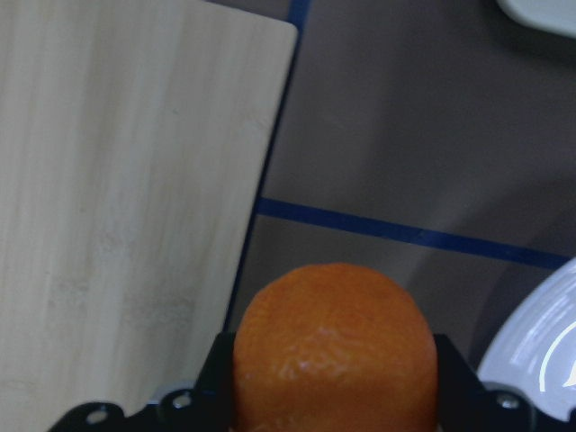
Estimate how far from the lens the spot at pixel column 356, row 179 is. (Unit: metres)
The spot at pixel column 356, row 179 sits about 0.247m away.
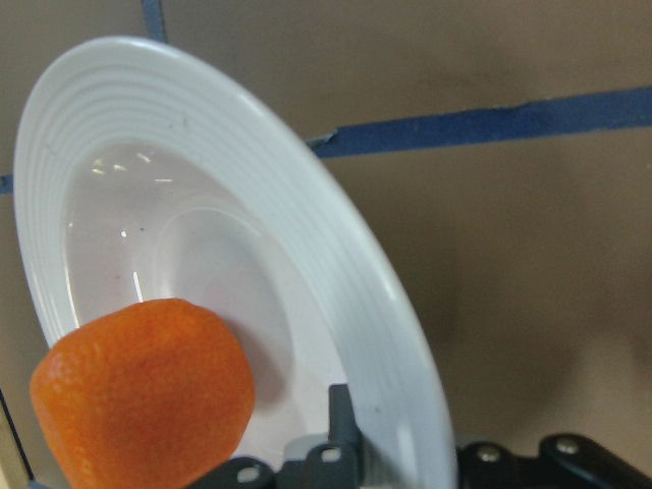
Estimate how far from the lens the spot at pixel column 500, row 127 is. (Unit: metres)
The spot at pixel column 500, row 127 sits about 0.136m away.
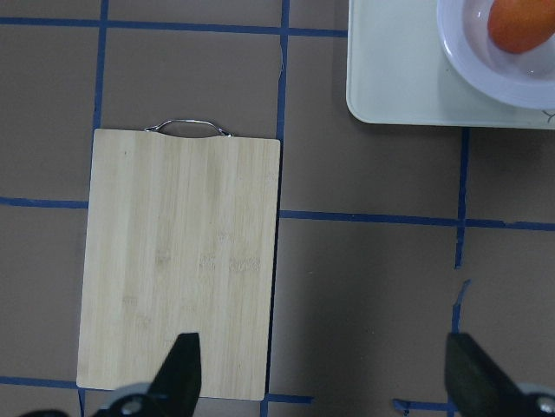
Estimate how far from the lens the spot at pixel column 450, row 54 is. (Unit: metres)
The spot at pixel column 450, row 54 sits about 0.476m away.
